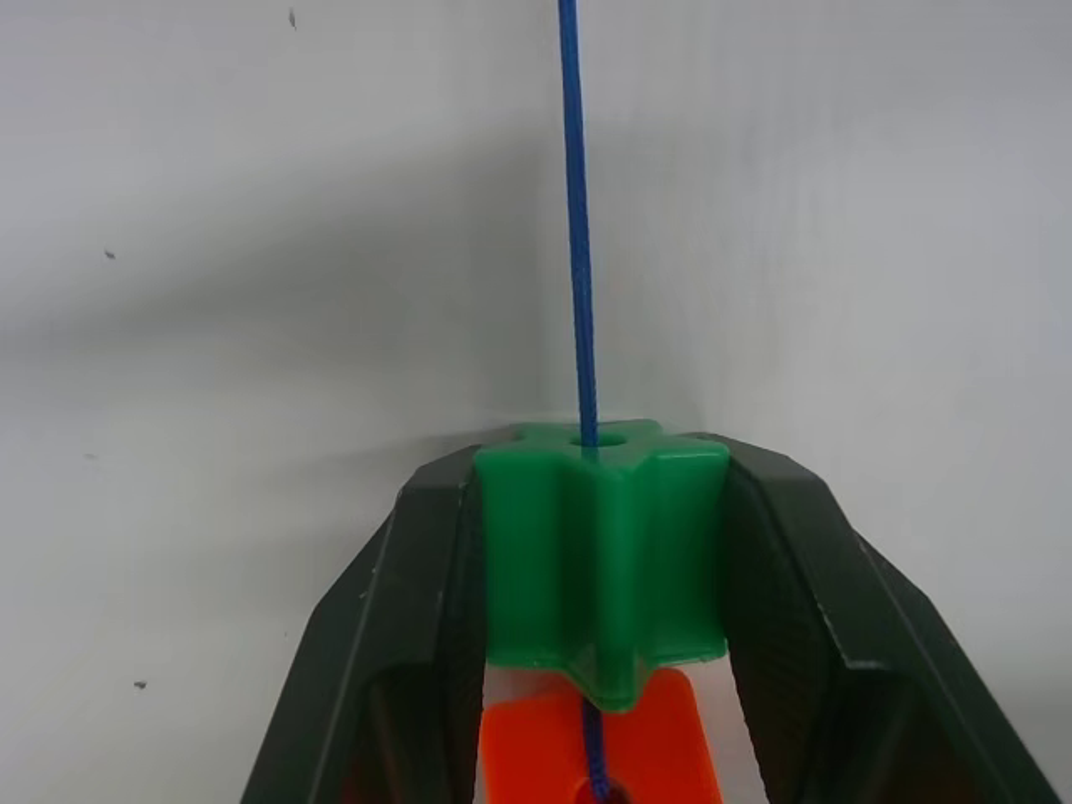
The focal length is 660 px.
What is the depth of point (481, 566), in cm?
8.0
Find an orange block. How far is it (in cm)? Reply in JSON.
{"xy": [530, 736], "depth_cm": 9.8}
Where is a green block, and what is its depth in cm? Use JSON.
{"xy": [600, 535], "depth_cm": 7.4}
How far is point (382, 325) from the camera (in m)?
0.101
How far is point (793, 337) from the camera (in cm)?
9.9
